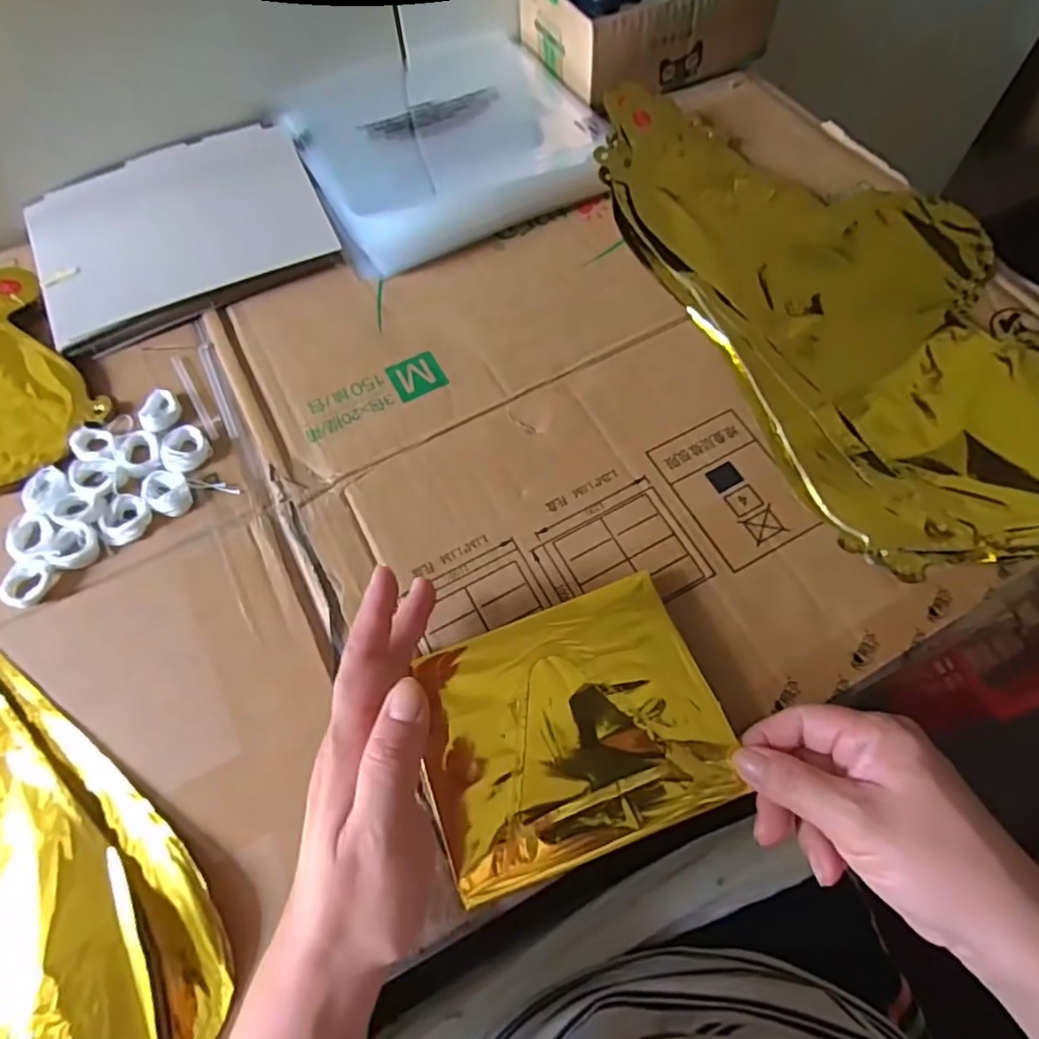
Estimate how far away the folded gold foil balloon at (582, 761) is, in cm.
31.9
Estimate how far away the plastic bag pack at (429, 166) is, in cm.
51.3
